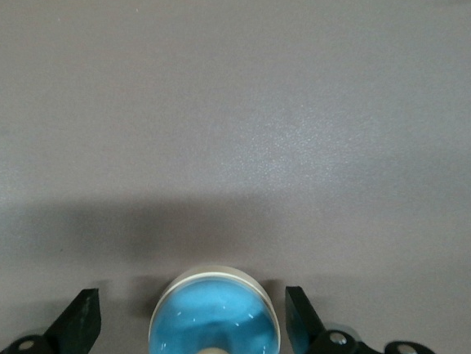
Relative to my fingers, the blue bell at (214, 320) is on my right.
